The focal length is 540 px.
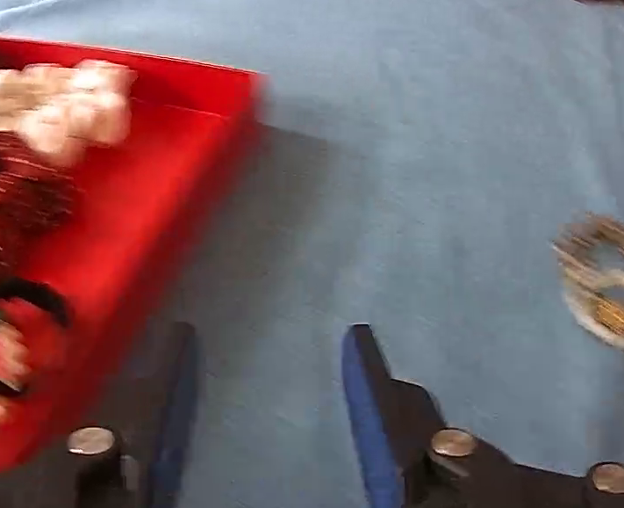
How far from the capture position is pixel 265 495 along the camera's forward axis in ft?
0.58

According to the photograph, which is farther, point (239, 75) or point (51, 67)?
point (51, 67)

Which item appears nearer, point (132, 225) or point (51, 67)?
point (132, 225)

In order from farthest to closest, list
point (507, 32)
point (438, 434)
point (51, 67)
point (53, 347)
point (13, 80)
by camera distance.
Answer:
point (507, 32) → point (51, 67) → point (13, 80) → point (53, 347) → point (438, 434)

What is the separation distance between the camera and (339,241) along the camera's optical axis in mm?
246

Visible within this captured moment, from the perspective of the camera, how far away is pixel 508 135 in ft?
0.93

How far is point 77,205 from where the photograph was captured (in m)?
0.26

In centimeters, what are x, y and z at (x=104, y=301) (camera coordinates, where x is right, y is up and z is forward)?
(-7.5, -1.9, 18.6)

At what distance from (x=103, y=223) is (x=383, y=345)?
0.14 m

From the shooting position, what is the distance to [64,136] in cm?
25.3

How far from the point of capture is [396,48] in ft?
1.09

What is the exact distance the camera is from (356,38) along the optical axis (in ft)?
1.12

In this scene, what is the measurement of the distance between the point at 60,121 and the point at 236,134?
0.316 feet

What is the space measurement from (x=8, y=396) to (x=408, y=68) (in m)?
0.28

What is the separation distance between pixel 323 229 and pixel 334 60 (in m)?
0.14

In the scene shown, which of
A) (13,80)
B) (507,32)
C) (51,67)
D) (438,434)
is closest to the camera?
(438,434)

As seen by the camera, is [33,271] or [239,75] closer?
[33,271]

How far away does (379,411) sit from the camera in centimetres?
9.9

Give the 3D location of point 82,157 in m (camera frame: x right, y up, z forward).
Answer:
(-0.128, 0.052, 0.277)

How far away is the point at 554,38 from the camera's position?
341 mm

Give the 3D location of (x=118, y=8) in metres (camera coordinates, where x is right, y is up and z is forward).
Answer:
(-0.155, 0.196, 0.381)

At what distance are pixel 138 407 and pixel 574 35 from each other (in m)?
0.39

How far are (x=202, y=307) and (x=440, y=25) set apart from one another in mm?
262
